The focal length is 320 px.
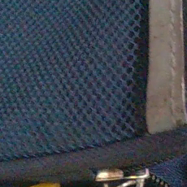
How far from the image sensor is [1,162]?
0.091m

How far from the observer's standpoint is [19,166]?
8.9 cm

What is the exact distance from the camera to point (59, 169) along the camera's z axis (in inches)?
3.34

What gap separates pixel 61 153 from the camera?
3.40 inches

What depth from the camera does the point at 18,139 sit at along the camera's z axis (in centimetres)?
9.1
